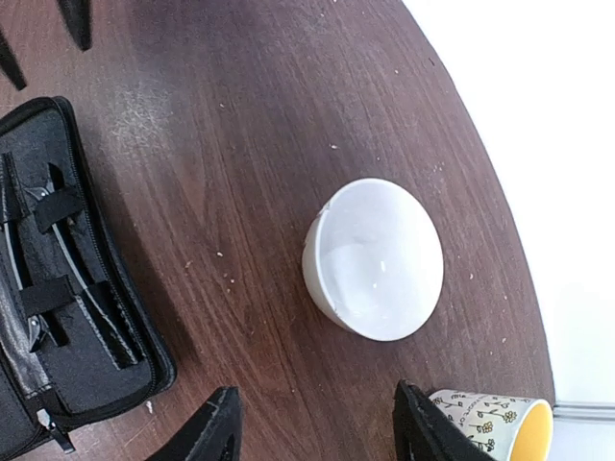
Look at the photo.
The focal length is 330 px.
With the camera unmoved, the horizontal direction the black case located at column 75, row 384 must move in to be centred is right.
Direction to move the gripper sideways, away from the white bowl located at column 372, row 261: left.
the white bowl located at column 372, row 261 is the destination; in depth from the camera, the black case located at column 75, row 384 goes farther
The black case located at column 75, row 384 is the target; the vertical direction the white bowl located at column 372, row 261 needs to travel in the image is down.
